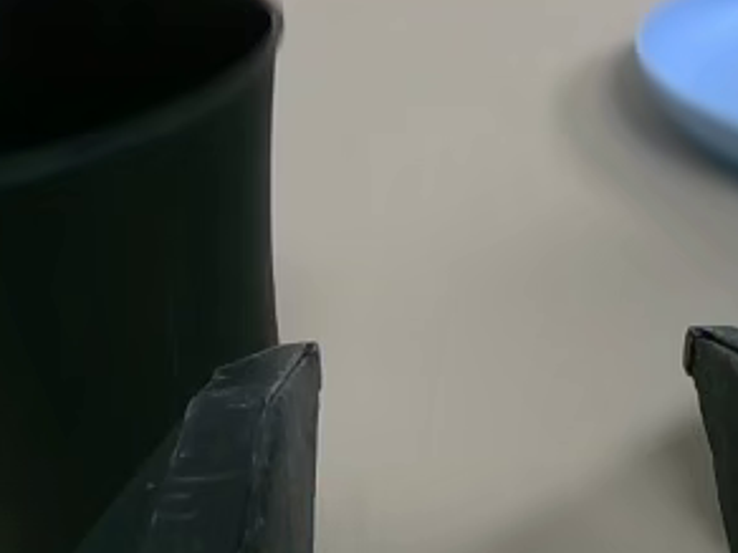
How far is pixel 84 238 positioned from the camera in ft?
0.398

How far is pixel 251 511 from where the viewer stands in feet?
0.231

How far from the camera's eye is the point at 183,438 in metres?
0.078

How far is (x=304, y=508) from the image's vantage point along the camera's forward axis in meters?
0.093

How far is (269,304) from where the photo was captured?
16.8 cm

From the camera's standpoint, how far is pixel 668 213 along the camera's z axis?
298 mm

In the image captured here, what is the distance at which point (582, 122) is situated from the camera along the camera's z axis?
34.9cm

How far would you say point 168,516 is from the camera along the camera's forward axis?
2.77 inches

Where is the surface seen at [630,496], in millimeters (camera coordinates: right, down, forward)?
(54, 45, 203)

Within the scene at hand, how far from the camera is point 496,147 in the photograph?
33.7 centimetres
